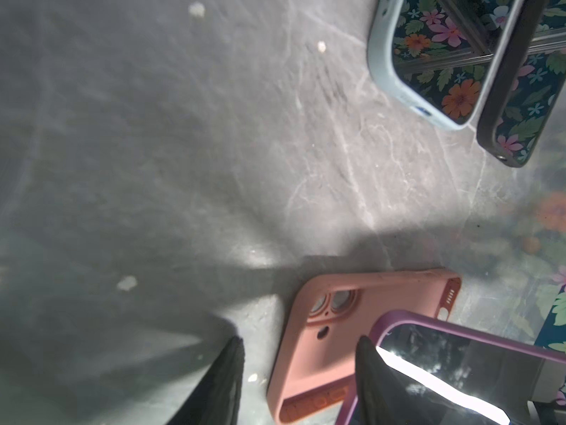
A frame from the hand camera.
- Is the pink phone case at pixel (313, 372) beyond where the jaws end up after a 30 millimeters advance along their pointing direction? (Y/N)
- N
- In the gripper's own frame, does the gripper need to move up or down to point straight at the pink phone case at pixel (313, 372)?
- down
